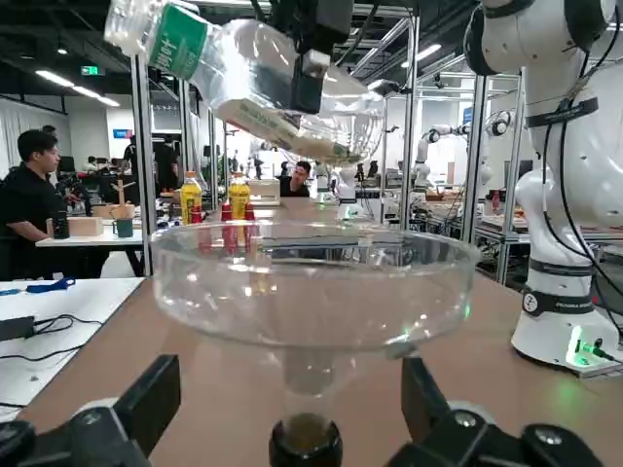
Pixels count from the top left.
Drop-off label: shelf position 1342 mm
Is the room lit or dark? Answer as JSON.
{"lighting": "lit"}
does point <131, 392> sit further than 6 centimeters away from the lens
Answer yes or no.
yes
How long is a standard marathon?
A standard marathon is about 42.2 kilometres long.
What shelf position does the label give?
The label gives a shelf position of 1342 mm.
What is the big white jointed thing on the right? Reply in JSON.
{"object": "robot arm"}
Estimate how far from the lens point <19, 175> is. Roughly is fine.
204 centimeters
What is the true 3D distance from point <363, 421> to the funnel at <311, 282>? Roughly is fine.
57 centimeters
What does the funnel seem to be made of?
Clear plastic or glass
